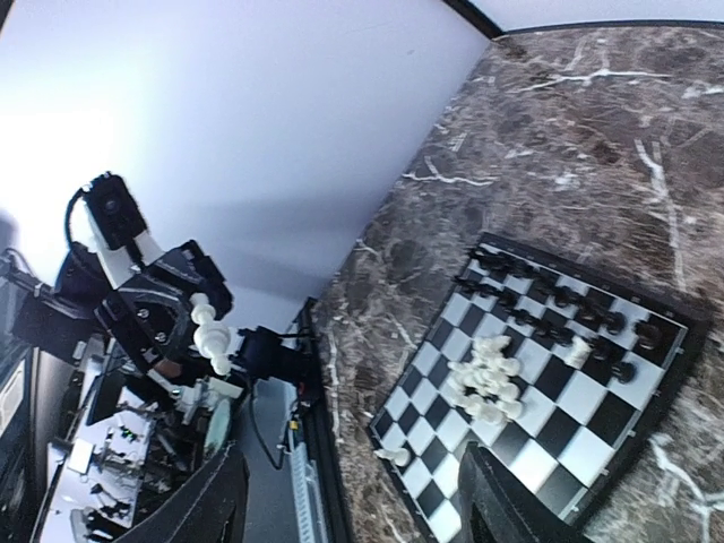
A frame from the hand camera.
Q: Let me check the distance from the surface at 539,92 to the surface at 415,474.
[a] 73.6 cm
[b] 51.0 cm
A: b
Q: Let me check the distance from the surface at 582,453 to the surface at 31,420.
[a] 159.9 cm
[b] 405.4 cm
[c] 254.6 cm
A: b
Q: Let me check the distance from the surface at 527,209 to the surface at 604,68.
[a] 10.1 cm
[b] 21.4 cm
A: b
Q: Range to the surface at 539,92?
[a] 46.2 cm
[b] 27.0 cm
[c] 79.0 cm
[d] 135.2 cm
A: a
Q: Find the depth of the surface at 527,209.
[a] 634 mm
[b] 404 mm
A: b
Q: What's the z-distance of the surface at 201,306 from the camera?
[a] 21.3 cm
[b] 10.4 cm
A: a
